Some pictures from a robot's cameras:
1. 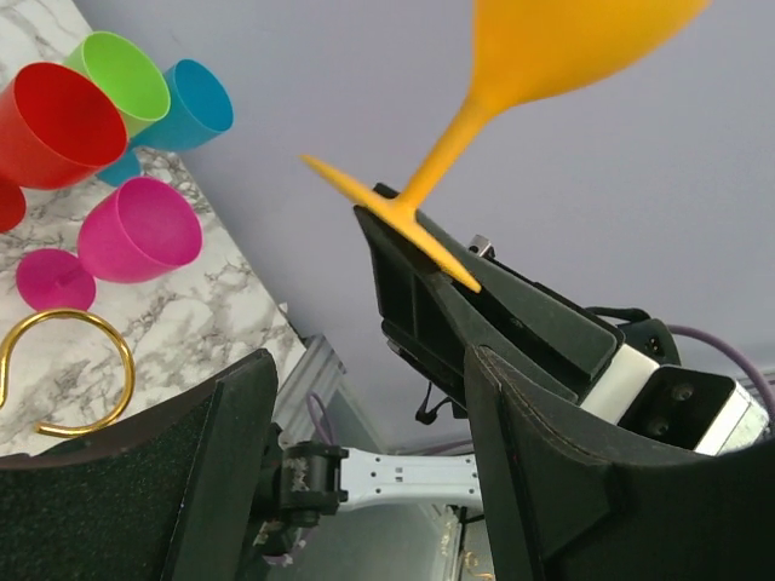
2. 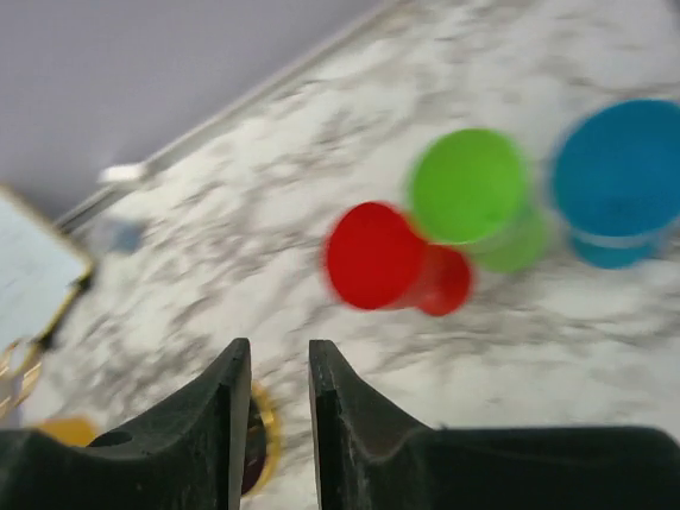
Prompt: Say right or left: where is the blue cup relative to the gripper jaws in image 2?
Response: right

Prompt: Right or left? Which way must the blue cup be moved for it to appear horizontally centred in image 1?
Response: right

